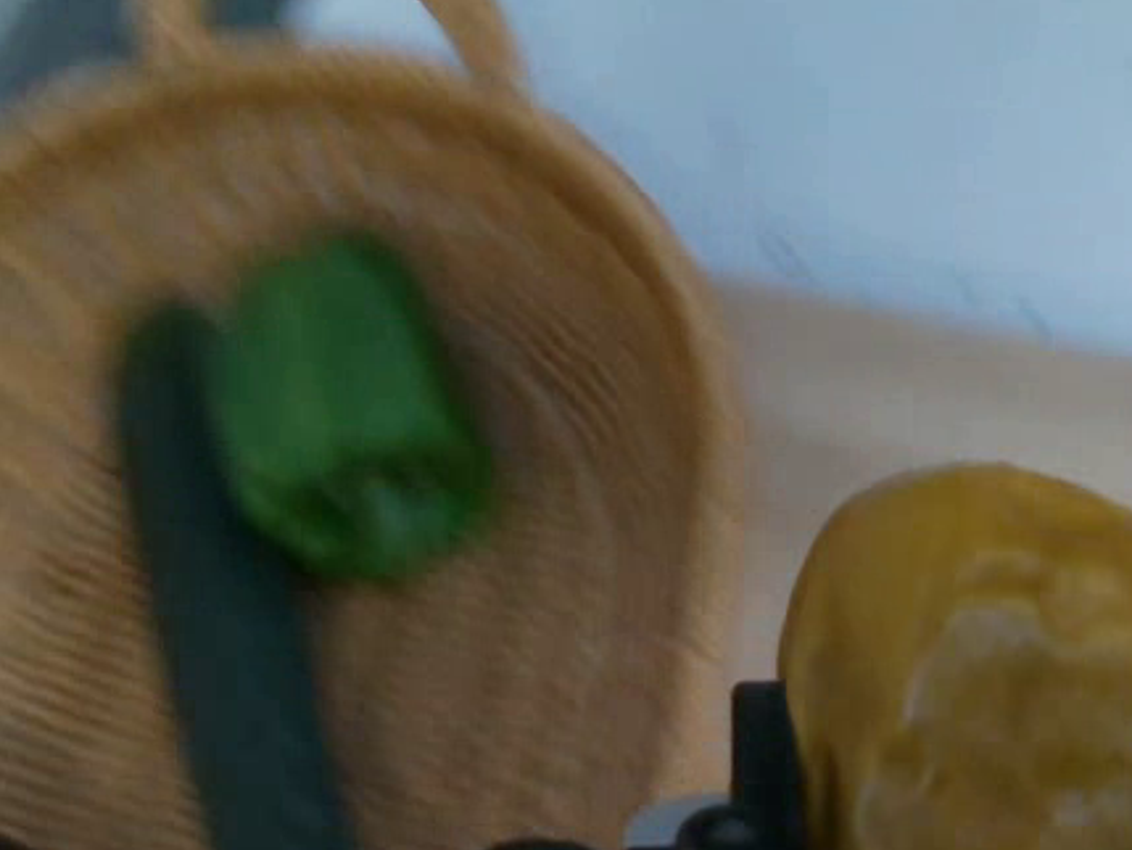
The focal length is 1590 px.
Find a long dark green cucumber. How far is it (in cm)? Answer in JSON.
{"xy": [238, 703], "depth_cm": 40.5}
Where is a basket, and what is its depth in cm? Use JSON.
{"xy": [17, 518], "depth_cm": 47.7}
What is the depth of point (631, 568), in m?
0.445
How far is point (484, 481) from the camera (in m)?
0.456
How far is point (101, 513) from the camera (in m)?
0.483
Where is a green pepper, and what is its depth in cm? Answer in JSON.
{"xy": [346, 415], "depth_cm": 40.5}
